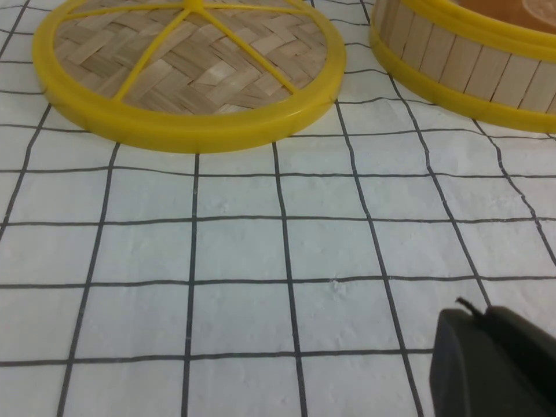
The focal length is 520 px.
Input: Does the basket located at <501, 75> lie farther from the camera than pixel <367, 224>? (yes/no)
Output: yes
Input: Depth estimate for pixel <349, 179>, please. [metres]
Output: 0.310 m
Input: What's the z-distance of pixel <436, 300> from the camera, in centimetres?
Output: 25.5 cm
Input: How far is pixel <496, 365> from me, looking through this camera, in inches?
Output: 3.6 in
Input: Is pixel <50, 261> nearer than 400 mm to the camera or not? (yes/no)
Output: yes
